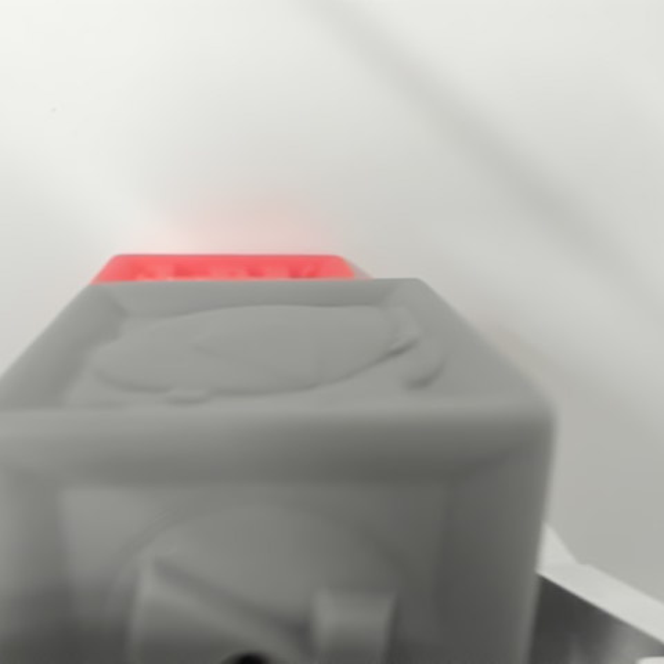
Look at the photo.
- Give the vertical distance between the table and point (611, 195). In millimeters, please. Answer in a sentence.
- It's 0 mm up.
